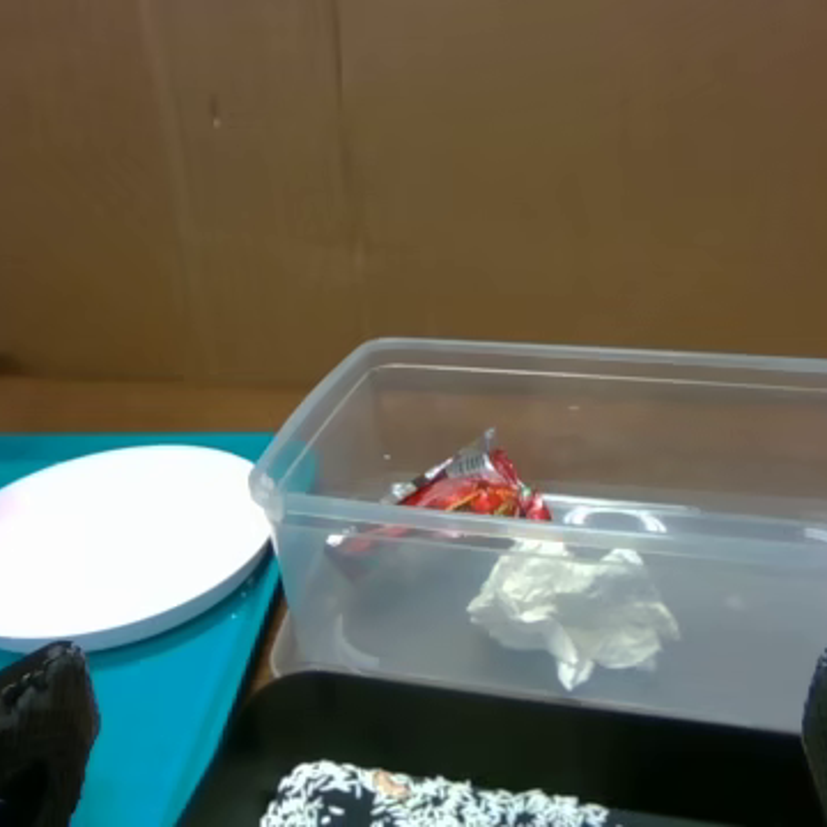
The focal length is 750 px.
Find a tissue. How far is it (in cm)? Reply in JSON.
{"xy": [561, 605], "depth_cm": 29.7}
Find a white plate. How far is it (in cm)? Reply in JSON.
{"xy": [118, 540], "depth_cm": 43.3}
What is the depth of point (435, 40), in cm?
52.2
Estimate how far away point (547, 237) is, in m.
0.57
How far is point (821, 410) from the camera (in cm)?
40.7
